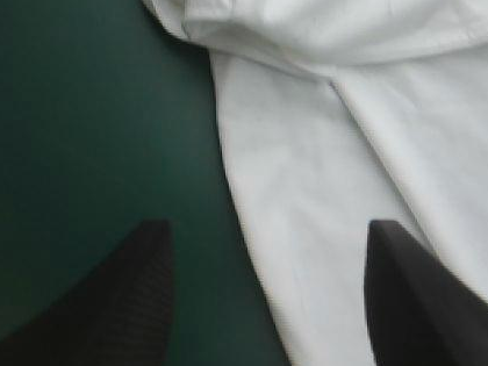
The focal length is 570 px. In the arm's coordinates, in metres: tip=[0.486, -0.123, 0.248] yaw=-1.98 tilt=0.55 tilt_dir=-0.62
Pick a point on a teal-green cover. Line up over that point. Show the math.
Teal-green cover: at (18, 92)
Going straight down, the gripper lands at: (231, 232)
Error right in the picture ~ -0.100 m
Error up in the picture ~ 0.069 m
Picture right, in the arm's axes = (cos(yaw), sin(yaw)) = (cos(-1.98), sin(-1.98)) = (-0.398, -0.917)
Picture up, in the arm's axes = (-sin(yaw), cos(yaw)) = (0.917, -0.398)
Move = error right * picture right + error up * picture up = -0.100 * (-0.398, -0.917) + 0.069 * (0.917, -0.398) = (0.103, 0.064) m
Goal = tip + move = (0.486, -0.123) + (0.103, 0.064) = (0.589, -0.059) m
Distance to move = sqrt(0.103**2 + 0.064**2) = 0.121 m
Lined up before the move (within 0.02 m)? 0.121 >= 0.02, so no
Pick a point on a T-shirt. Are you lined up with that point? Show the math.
T-shirt: at (460, 92)
Going straight down, the gripper lands at: (231, 232)
Error right in the picture ~ 0.121 m
Error up in the picture ~ 0.070 m
Picture right, in the arm's axes = (cos(yaw), sin(yaw)) = (cos(-1.98), sin(-1.98)) = (-0.398, -0.917)
Picture up, in the arm's axes = (-sin(yaw), cos(yaw)) = (0.917, -0.398)
Move = error right * picture right + error up * picture up = 0.121 * (-0.398, -0.917) + 0.070 * (0.917, -0.398) = (0.016, -0.139) m
Goal = tip + move = (0.486, -0.123) + (0.016, -0.139) = (0.502, -0.262) m
Distance to move = sqrt(0.016**2 + (-0.139)**2) = 0.140 m
Lined up (within 0.02 m)? 0.140 >= 0.02, so no
